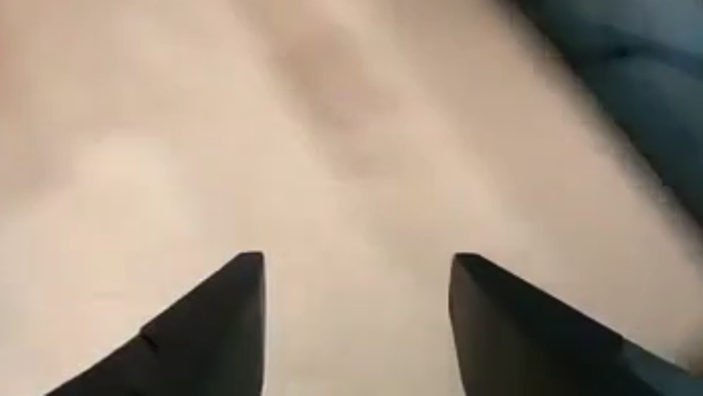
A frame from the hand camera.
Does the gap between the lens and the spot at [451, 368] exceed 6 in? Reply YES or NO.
YES

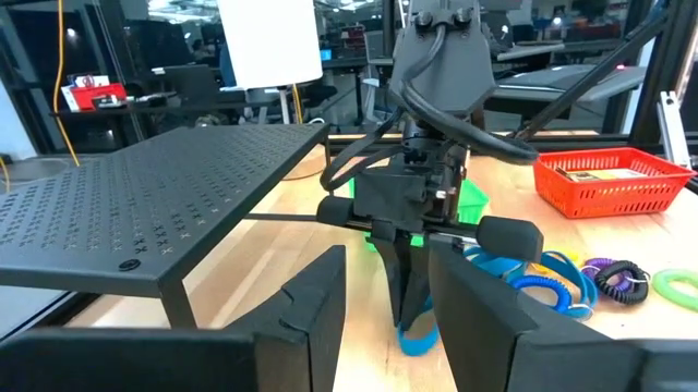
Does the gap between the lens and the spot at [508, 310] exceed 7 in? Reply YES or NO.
NO

